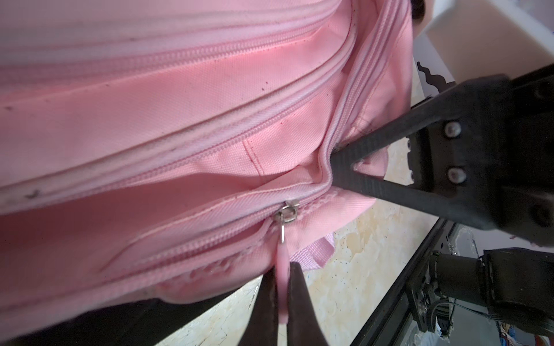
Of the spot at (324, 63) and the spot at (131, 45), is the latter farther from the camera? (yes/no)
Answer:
no
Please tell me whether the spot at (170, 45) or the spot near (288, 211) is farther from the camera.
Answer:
the spot near (288, 211)
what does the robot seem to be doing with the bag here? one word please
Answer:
zipping
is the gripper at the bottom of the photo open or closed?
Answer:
it looks closed, or nearly so, around the pink pull tab.
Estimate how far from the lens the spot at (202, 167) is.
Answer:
around 8.1 centimeters
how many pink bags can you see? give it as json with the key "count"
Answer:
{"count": 1}
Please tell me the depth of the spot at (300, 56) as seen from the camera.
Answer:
around 9.3 centimeters
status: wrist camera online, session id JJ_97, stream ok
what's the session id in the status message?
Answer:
it's JJ_97
